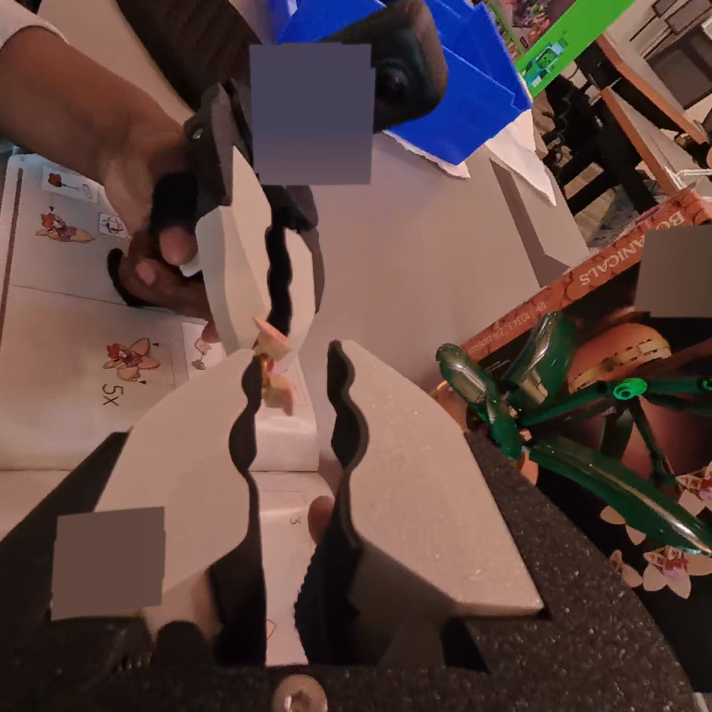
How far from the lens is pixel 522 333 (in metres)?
0.382

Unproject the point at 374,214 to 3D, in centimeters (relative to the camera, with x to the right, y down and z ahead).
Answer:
(1.3, -13.5, 46.5)

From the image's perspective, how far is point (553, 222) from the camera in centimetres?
76.3

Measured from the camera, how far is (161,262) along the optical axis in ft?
0.680

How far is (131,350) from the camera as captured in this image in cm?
24.0

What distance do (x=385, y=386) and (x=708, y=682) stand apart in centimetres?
26.8

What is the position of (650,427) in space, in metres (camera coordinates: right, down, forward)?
(0.172, 0.045, 0.294)

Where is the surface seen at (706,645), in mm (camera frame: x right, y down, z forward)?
(177, 151, 248)

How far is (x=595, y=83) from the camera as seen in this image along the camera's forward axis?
2.300m

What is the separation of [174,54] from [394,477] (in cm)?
41.9

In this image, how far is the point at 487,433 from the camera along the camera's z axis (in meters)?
0.270

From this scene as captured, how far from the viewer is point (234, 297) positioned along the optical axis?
0.508ft

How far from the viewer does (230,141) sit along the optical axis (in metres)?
0.186

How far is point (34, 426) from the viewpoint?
191mm

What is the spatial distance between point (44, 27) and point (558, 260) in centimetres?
64.2
